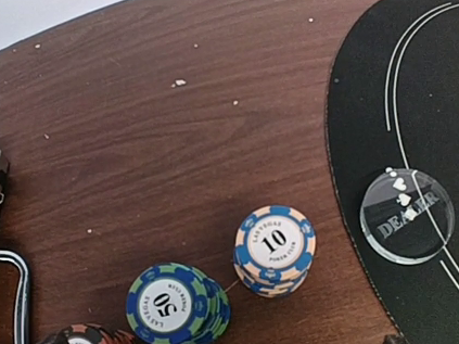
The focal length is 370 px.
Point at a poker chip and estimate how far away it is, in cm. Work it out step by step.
Position in the image: (276, 238)
Edges: (266, 296), (281, 206)
Apparent span = sqrt((281 - 266)^2 + (296 - 206)^2) = 91 px
Physical span: about 4.8 cm
Depth = focal length * physical span / apparent span = 370 * 4.8 / 91 = 19.5 cm
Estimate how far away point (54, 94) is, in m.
0.33
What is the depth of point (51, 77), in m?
0.34
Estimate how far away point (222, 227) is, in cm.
22.8
